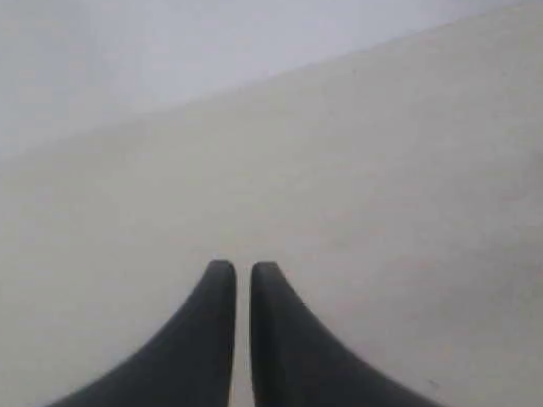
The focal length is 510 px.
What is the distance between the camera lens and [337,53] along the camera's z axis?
0.639 meters

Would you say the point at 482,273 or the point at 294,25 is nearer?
the point at 482,273

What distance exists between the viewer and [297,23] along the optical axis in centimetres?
61.4

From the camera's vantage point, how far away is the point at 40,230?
53.0 cm

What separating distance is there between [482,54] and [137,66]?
394 millimetres

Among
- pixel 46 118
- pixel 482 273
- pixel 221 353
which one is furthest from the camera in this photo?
pixel 46 118

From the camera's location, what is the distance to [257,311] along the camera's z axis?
0.096 m

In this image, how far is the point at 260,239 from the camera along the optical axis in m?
0.403

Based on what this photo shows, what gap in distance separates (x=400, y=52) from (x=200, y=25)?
0.237 metres

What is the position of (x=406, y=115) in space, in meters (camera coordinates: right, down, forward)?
(0.127, -0.084, 0.486)

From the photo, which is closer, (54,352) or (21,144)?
(54,352)

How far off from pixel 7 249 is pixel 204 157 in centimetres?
22.1

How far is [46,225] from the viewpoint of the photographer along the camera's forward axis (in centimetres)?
53.4

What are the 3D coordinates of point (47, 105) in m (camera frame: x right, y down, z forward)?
(-0.286, -0.125, 0.642)

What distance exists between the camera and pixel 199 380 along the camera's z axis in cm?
6.8

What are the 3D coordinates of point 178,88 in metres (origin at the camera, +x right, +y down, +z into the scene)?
(-0.119, -0.147, 0.649)

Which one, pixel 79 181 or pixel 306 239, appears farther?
pixel 79 181

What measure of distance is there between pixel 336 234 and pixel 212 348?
30.9cm

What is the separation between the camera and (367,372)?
7.2cm

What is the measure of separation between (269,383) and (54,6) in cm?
60.7

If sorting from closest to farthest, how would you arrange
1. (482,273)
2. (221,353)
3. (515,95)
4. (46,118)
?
(221,353) < (482,273) < (515,95) < (46,118)

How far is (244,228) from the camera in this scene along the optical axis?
421 mm

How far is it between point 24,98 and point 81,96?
2.78 inches
